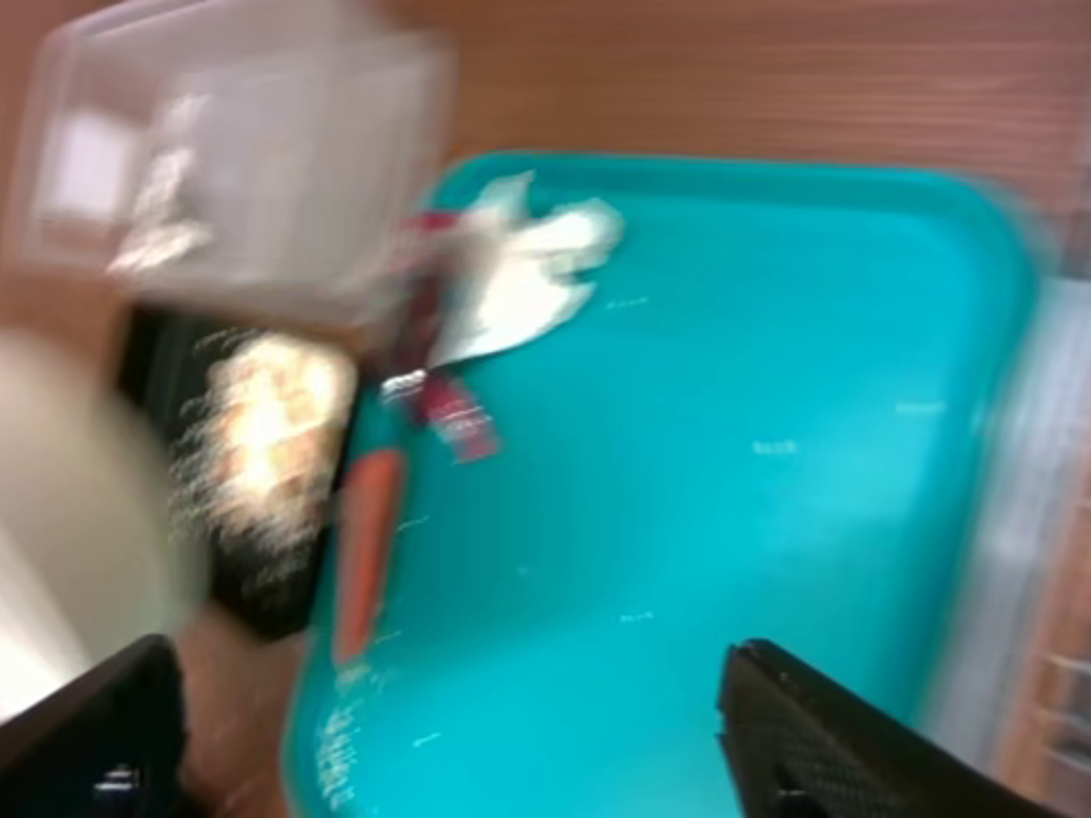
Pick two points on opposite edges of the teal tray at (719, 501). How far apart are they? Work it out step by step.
Physical span ≈ 26.8 cm
Opposite edges: (415, 438), (955, 584)
Span in pixels = √((955 - 415)² + (584 - 438)²) = 559 px
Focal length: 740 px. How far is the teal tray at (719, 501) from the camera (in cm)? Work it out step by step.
Depth = focal length × physical span / span in pixels = 740 × 26.8 / 559 = 35.5 cm
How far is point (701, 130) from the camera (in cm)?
35.4
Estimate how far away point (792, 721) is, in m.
0.076
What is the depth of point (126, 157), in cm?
61.3
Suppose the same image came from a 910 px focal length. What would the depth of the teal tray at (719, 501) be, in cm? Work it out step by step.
Depth = focal length × physical span / span in pixels = 910 × 26.8 / 559 = 43.6 cm
